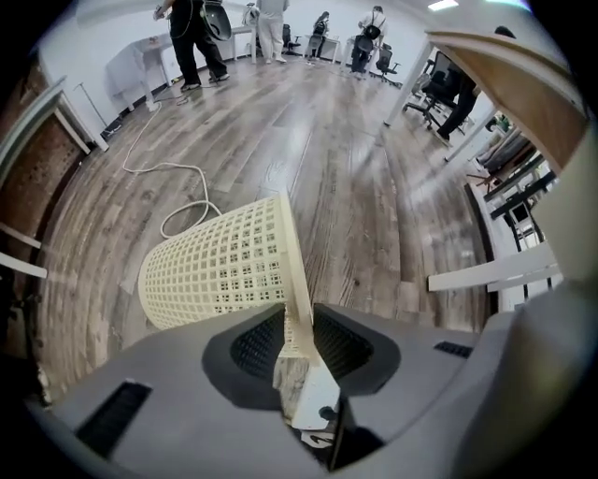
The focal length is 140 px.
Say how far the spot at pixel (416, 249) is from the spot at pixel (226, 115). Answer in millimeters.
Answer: around 1121 mm
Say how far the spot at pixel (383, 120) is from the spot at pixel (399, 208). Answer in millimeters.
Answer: around 858 mm
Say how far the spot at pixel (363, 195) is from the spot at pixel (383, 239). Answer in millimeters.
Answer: around 173 mm
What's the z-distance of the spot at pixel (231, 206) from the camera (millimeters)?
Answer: around 394 mm
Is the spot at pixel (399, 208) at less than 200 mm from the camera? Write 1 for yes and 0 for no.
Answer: 0
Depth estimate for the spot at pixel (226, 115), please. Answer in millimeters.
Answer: around 600 mm
